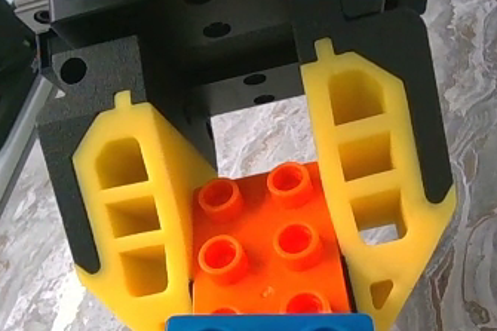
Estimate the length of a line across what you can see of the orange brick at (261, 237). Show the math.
True span ≈ 3.2 cm
Endpoints: (192, 237), (336, 237)
Span in the image = 336 − 192 = 144 px
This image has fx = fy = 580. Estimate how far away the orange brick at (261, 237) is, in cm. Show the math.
Depth = focal length × true span ÷ span in the image = 580 × 3.2 ÷ 144 = 12.9 cm
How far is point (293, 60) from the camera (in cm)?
16.0
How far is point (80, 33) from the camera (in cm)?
12.9
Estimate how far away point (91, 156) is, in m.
0.124
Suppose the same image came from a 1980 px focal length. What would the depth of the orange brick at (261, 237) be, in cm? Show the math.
Depth = focal length × true span ÷ span in the image = 1980 × 3.2 ÷ 144 = 44.0 cm
